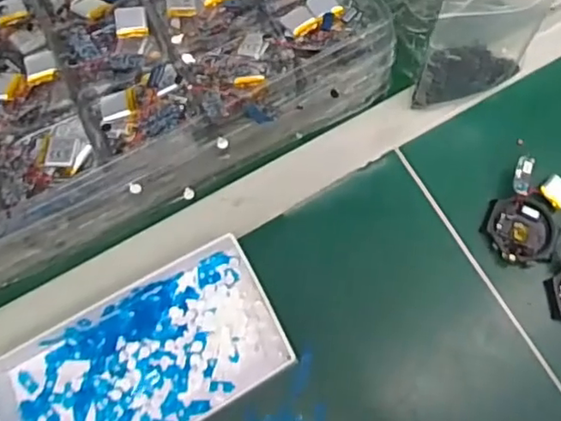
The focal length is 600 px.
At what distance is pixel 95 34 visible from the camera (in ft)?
1.425

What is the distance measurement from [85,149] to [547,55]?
37.1 centimetres

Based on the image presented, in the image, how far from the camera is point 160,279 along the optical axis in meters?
0.445

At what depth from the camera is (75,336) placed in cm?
44.0

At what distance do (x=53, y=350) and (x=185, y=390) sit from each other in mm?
94

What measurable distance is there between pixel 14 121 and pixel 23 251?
88 millimetres

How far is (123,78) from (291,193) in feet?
0.481

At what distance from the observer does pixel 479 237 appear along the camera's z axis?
437 mm

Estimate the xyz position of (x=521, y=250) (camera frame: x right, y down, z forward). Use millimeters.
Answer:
(179, 29, 426)

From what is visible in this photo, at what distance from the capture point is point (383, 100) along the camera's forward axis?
482mm

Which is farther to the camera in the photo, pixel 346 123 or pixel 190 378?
pixel 346 123

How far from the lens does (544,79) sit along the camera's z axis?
0.470m

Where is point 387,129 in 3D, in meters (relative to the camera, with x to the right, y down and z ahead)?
(0.087, -0.066, 0.468)

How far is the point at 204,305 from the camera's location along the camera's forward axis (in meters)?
0.439

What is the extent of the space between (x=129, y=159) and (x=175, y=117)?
3.9 cm

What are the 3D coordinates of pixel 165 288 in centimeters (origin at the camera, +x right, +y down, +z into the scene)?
(-7.7, 5.2, 44.5)

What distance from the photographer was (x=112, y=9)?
17.43 inches

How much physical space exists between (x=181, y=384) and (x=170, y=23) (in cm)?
25.6

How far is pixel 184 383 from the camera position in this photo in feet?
1.402
